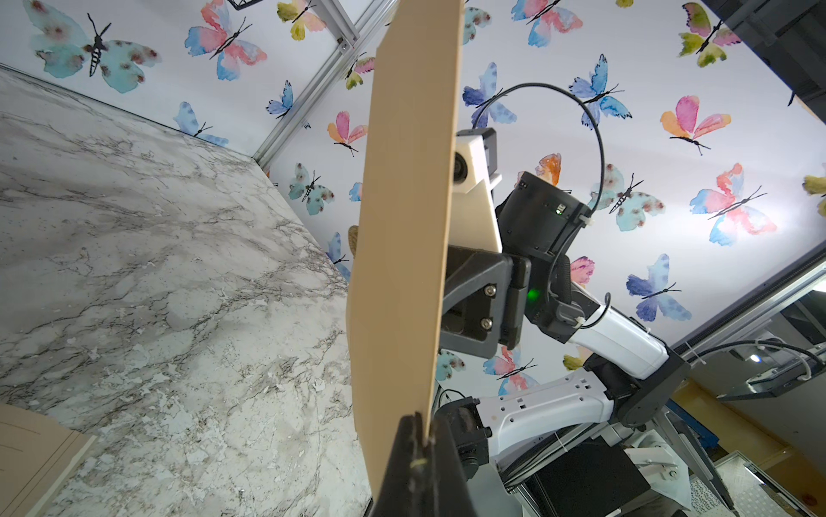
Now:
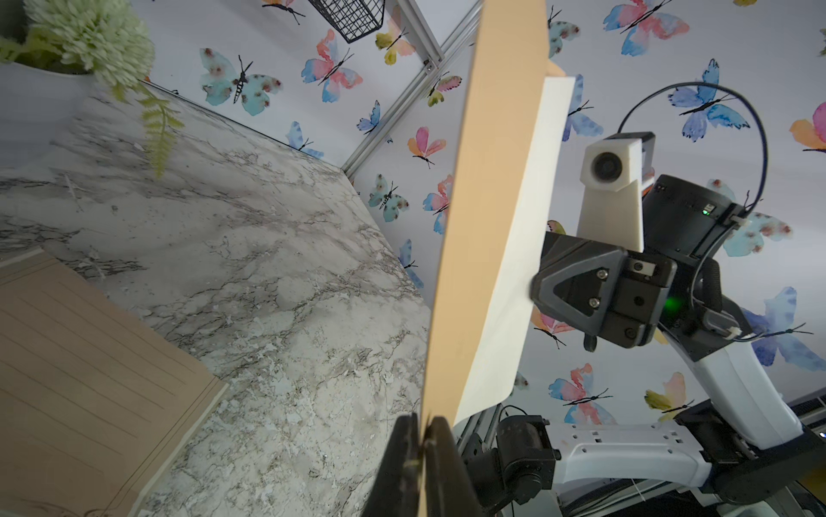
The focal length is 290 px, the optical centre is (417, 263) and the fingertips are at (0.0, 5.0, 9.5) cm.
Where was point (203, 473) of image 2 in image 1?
out of view
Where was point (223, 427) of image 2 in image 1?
[88, 493]
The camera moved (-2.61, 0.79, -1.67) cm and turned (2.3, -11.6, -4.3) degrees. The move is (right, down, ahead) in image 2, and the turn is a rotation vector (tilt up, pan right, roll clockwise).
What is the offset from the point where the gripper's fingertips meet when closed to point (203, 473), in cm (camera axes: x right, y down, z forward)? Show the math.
Same point in image 1: out of view, so can't triangulate
Depth ≈ 24.1 cm
Right of the camera ≈ -17.9 cm
Down from the camera ≈ 16.4 cm
From the fingertips = (right, down, depth) − fingertips = (-17.9, 16.4, 24.1) − (0.0, 5.0, 9.5) = (-17.9, 11.4, 14.6) cm
Is that point where the fingertips would close? no
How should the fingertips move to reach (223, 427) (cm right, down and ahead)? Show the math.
Same point in image 1: (88, 493)
Lens distortion: small
Without the rotation = (88, 493) rotated by (-2.3, 11.6, 4.3) degrees = (179, 449)
Disparity in x = 179 − 223 = -44 px
Pixels from centre = 179 − 417 = -238 px
Depth = (focal length × move right − pixels from centre × move ahead) / disparity = (290 × (-2.61) − (-238) × (-1.67)) / (-44) = (-756.9 − 397.46) / (-44) = -1154.36 / (-44) = 26.2 cm
Right of the camera ≈ -17.6 cm
Down from the camera ≈ 13.9 cm
From the fingertips = (right, down, depth) − fingertips = (-17.6, 13.9, 26.2) − (0.0, 5.0, 9.5) = (-17.6, 8.9, 16.7) cm
Is that point where the fingertips would close? no
